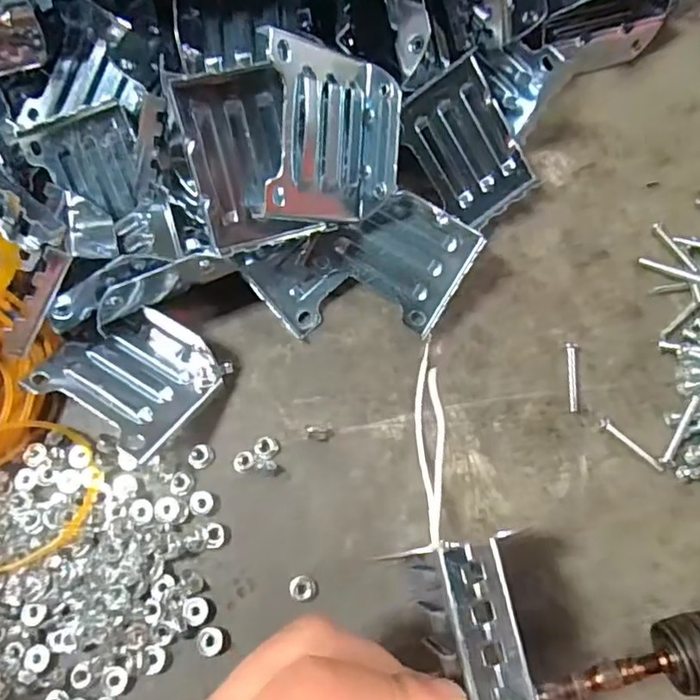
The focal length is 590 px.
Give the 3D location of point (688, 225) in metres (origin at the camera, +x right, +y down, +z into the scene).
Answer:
(0.143, -0.052, 0.249)

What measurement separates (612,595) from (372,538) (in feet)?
0.282

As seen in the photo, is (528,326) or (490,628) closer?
(490,628)

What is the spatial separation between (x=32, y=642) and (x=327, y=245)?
180mm

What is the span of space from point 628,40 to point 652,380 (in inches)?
6.23

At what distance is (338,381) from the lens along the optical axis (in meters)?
0.237

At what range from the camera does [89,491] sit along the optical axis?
0.221m

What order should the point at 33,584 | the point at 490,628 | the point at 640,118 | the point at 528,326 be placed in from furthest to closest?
1. the point at 640,118
2. the point at 528,326
3. the point at 33,584
4. the point at 490,628

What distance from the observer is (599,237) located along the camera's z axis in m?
0.250

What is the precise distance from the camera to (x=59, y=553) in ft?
0.682

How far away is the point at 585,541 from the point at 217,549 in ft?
0.438

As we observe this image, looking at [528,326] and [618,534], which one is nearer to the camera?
[618,534]

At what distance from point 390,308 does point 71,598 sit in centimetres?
15.9

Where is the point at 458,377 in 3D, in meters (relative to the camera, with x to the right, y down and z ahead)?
(0.043, 0.011, 0.235)

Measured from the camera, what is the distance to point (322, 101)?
20.4cm

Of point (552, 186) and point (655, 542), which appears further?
point (552, 186)

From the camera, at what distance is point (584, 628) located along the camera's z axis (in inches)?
8.01

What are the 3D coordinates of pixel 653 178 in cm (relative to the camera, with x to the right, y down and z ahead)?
(13.3, -7.5, 25.8)

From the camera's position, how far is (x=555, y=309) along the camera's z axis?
0.793ft

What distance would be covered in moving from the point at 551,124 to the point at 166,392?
206 mm

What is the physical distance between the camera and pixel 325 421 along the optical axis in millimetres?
231

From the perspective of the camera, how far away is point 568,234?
252 millimetres

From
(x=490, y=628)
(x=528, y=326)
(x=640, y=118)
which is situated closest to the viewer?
(x=490, y=628)
